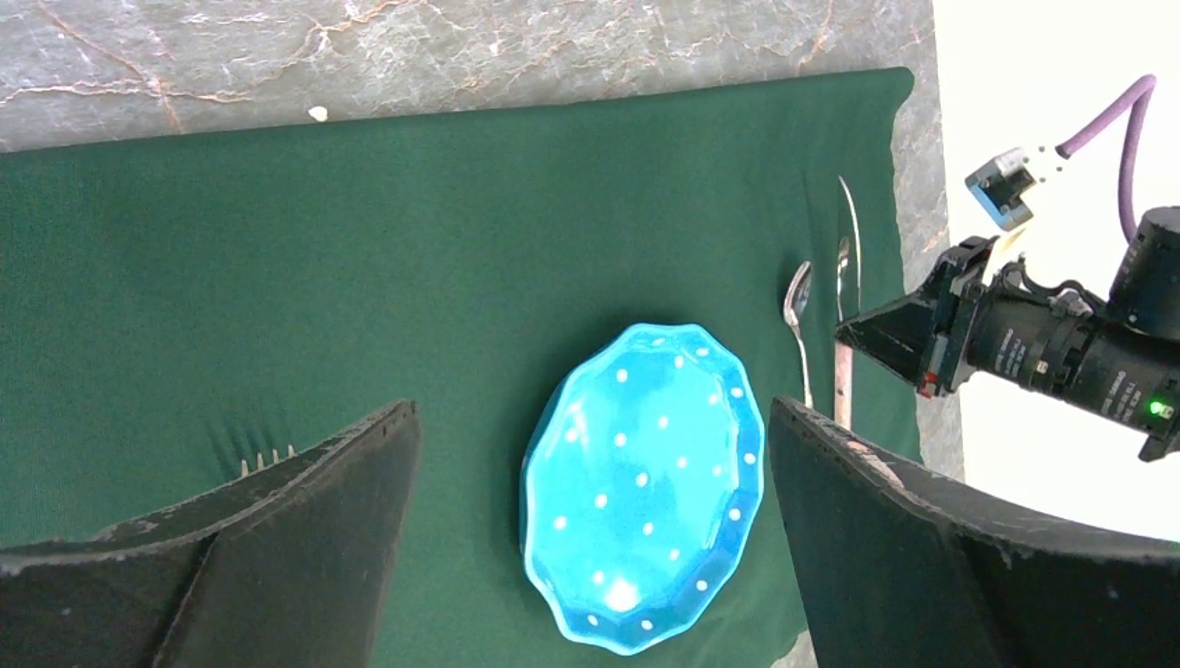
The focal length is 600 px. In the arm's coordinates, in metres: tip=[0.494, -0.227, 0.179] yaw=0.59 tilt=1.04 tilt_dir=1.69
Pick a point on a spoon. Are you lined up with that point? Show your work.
Spoon: pixel (800, 284)
Spot straight below the gripper: (384, 375)
Error right in the image ≈ 0.322 m
Error up in the image ≈ 0.055 m
Image right, in the arm's axes = (cos(yaw), sin(yaw)) = (cos(0.59), sin(0.59)) = (0.831, 0.556)
Image up, in the arm's axes = (-sin(yaw), cos(yaw)) = (-0.556, 0.831)
Move = error right * image right + error up * image up = 0.322 * (0.831, 0.556) + 0.055 * (-0.556, 0.831) = (0.237, 0.225) m
Target = tip + move = (0.494, -0.227) + (0.237, 0.225) = (0.731, -0.002) m
Length of the move = sqrt(0.237^2 + 0.225^2) = 0.327 m
Lined up (within 0.02 m)? 0.327 >= 0.02, so no
